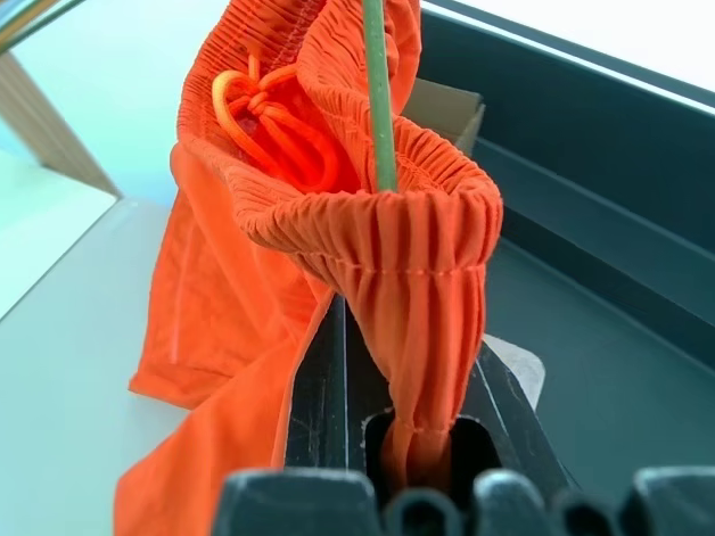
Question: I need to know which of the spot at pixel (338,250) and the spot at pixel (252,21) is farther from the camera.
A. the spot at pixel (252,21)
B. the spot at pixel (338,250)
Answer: A

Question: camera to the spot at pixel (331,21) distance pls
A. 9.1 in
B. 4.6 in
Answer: B

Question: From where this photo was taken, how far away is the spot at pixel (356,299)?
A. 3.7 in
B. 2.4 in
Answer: B

